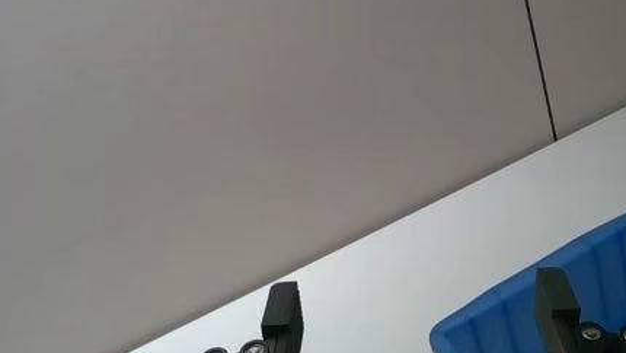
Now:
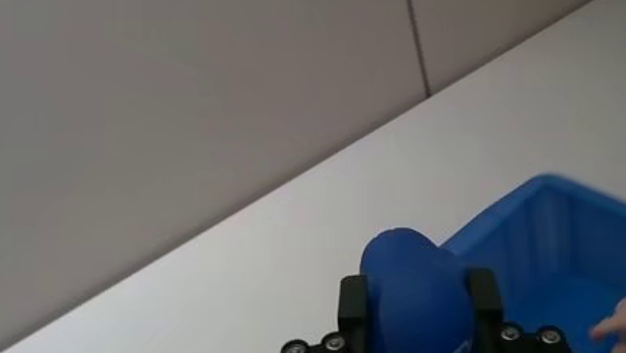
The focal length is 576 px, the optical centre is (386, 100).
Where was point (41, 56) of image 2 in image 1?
[232, 92]
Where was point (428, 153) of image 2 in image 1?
[548, 192]
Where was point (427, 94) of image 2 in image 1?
[554, 137]
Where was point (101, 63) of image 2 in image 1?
[274, 99]
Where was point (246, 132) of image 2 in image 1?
[385, 162]
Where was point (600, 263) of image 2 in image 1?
out of view
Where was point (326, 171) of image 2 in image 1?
[454, 202]
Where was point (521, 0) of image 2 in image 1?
out of view
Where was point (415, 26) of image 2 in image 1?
[543, 75]
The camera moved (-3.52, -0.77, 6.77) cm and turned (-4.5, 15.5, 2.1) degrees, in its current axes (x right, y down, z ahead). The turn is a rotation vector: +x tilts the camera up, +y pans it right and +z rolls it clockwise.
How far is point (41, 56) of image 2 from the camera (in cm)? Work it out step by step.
Match in image 1: (232, 92)
Lens distortion: small
Corrected for the turn = (232, 92) rotated by (4.5, -15.5, -2.1) degrees = (45, 52)
Parallax in x = 45 − 41 = 4 px, too small to triangulate
Depth ≈ 39.6 cm
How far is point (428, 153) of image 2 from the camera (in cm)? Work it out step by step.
Match in image 1: (548, 192)
Lens distortion: small
Corrected for the turn = (548, 192) rotated by (4.5, -15.5, -2.1) degrees = (390, 140)
Parallax in x = 390 − 428 = -38 px
Pixels from centre = 390 − 386 = 4 px
Depth = (focal length × move right − pixels from centre × move ahead) / parallax = (576 × (-3.52) − 4 × 6.77) / (-38) = (-2027.52 − 27.08) / (-38) = -2054.6 / (-38) = 54.1 cm
